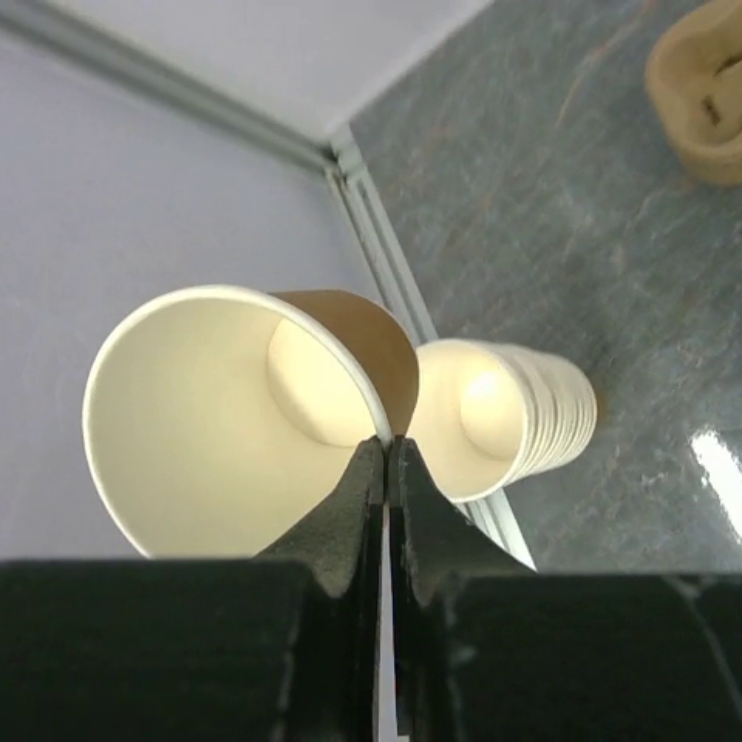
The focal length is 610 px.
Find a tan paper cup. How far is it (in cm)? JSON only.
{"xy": [234, 398], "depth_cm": 20.6}
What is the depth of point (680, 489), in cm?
49.7
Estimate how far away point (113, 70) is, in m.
0.497
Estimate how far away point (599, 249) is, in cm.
53.7
